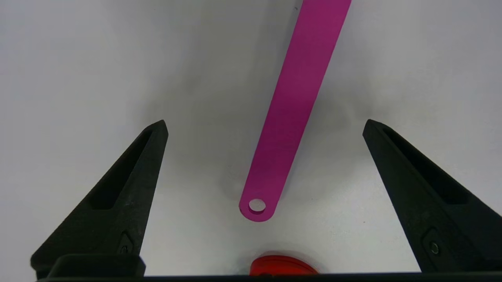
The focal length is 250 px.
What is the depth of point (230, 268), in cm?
16.6
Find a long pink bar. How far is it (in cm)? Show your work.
Position in the image: (323, 13)
Edge pixels: (272, 100), (310, 113)
Size in the image = √((310 - 272)² + (113 - 100)²) = 40 px
Real size ≈ 2.0 cm
Depth = focal length × real size / size in the image = 250 × 2.0 / 40 = 12.5 cm
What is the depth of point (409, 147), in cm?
9.6
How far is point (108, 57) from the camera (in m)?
0.142
